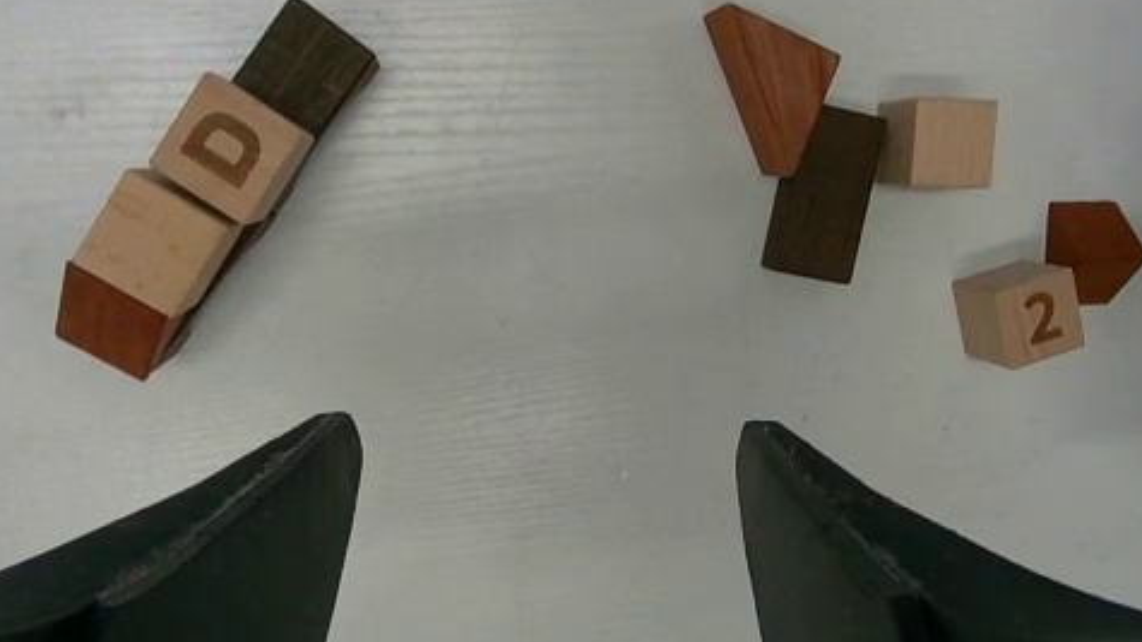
Query: Can you estimate how wide the dark brown block at pixel column 818, row 205 actually is?
Result: Around 3.2 centimeters.
Query: Estimate the actual length of the dark brown block at pixel column 818, row 205.
Result: Around 5.8 centimeters.
Query: Distance from the red-brown block at pixel column 780, row 73 to the numbered cube at pixel column 1020, row 316?
Result: Around 12.1 centimeters.
Query: Tell me the distance from the viewpoint to the dark brown block at pixel column 818, row 205.
Result: Around 32.4 centimeters.
